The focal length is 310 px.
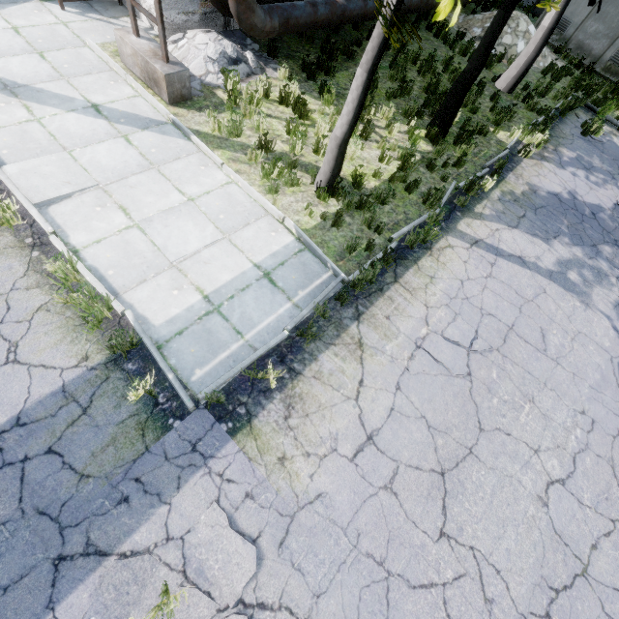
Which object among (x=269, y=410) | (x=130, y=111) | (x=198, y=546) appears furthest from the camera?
(x=130, y=111)

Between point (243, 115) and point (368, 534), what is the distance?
24.6ft

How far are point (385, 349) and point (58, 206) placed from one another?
5.63 meters

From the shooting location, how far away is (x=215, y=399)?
395cm

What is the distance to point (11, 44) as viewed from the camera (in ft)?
20.9

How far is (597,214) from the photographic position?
8.67 metres

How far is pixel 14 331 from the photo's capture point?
3875mm

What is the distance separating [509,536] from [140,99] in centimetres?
996

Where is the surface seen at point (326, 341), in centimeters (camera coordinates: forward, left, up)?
(481, -26, -50)

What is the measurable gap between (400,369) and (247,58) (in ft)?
27.9

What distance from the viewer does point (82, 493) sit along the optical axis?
10.8 feet

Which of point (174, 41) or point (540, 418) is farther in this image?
point (174, 41)

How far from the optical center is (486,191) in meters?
7.86

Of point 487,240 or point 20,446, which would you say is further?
point 487,240

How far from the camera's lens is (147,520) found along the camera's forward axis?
3305 mm

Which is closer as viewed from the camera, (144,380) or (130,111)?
(144,380)

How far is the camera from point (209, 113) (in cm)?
666

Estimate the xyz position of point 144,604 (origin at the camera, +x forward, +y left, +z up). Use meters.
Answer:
(3.01, 1.60, -2.86)

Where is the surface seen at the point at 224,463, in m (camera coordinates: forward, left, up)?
(3.72, 1.02, -1.85)

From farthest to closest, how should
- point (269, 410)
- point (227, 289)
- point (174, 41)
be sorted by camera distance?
point (174, 41), point (227, 289), point (269, 410)

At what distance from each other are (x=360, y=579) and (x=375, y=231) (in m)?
5.40

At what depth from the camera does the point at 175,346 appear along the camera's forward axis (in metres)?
4.24

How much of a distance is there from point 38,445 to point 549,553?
253 inches
